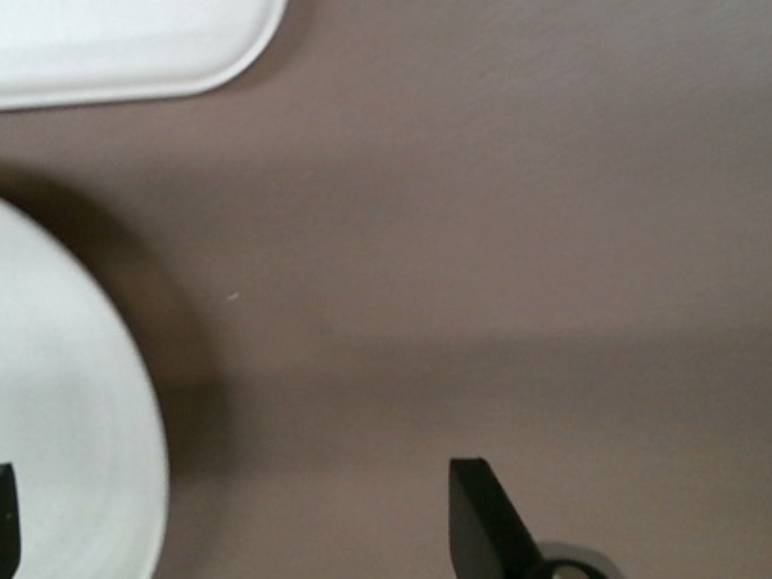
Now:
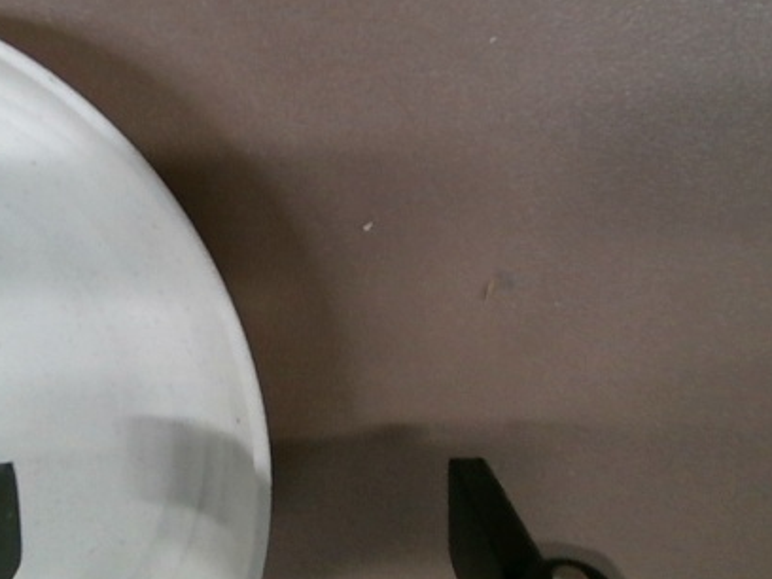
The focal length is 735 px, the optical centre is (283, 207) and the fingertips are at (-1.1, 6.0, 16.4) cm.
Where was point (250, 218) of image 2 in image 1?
[156, 292]
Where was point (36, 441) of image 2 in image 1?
[21, 444]
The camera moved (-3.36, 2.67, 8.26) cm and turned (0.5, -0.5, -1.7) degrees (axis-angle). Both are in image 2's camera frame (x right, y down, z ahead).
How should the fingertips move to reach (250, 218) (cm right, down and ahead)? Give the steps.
Same point in image 1: (156, 292)
Lens distortion: small
Without the rotation = (156, 292) rotated by (-0.5, 0.5, 1.7) degrees = (160, 295)
Shift in x = 160 - 250 = -90 px
Pixels from centre = 160 - 283 = -123 px
Depth = (focal length · move right - pixels from centre · move ahead) / shift = (735 · (-3.36) - (-123) · 8.26) / (-90) = (-2469.6 - (-1015.98)) / (-90) = -1453.62 / (-90) = 16.2 cm
Right of the camera = (x - centre x) · depth / focal length = (250 - 283) · 16.2 / 735 = -0.7 cm
Down from the camera = (y - centre y) · depth / focal length = (218 - 207) · 16.2 / 735 = 0.2 cm
From the fingertips = (right, down, depth) - fingertips = (-0.7, 0.2, 16.2) - (-1.1, 6.0, 16.4) = (0.4, -5.8, -0.2) cm
Between the fingers? no
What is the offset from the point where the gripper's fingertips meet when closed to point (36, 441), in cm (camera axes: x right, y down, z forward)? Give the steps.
Same point in image 1: (21, 444)
Lens distortion: small
Without the rotation = (21, 444) rotated by (-0.5, 0.5, 1.7) degrees = (20, 443)
Shift in x = 20 - 36 = -16 px
Pixels from centre = 20 - 283 = -263 px
Depth = (focal length · move right - pixels from centre · move ahead) / shift = (735 · (-3.36) - (-263) · 8.26) / (-16) = (-2469.6 - (-2172.38)) / (-16) = -297.22 / (-16) = 18.6 cm
Right of the camera = (x - centre x) · depth / focal length = (36 - 283) · 18.6 / 735 = -6.3 cm
Down from the camera = (y - centre y) · depth / focal length = (441 - 207) · 18.6 / 735 = 5.9 cm
From the fingertips = (right, down, depth) - fingertips = (-6.3, 5.9, 18.6) - (-1.1, 6.0, 16.4) = (-5.2, -0.1, 2.2) cm
Between the fingers? no
